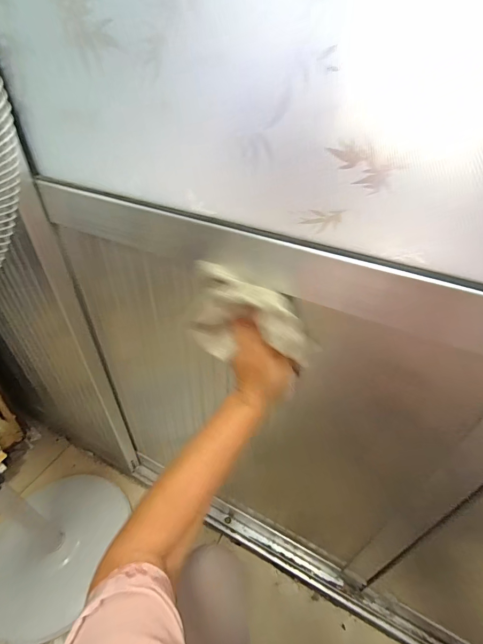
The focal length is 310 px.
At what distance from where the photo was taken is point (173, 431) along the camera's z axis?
803mm

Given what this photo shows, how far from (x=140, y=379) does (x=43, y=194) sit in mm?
413

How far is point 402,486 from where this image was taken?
82.7 cm

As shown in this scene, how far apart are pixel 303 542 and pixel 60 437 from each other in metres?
0.872

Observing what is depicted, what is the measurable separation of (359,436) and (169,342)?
639mm

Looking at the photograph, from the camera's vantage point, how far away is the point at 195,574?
0.474 meters

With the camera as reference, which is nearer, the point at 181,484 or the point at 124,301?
the point at 181,484

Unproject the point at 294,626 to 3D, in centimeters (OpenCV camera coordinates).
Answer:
(13.3, 75.7, 78.6)

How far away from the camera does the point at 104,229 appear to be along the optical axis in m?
0.473

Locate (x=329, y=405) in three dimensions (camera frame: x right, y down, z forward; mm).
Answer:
(262, 246, 929)

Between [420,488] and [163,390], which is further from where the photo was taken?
[420,488]

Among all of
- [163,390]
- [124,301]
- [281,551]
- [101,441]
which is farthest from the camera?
[101,441]

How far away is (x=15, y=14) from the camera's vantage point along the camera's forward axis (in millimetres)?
344

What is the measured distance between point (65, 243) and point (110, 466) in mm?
828

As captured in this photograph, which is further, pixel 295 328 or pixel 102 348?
pixel 102 348

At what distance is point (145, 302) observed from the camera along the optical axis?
1.733ft

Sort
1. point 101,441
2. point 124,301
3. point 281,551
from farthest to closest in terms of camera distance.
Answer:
point 101,441 → point 281,551 → point 124,301

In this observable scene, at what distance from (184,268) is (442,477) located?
2.581ft

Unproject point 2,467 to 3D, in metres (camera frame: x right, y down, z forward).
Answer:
(-0.695, 0.422, 0.922)

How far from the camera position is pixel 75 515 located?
89.8cm

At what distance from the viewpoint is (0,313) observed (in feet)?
2.510

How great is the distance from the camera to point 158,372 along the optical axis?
661 millimetres

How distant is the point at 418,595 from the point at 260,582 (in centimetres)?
39.3
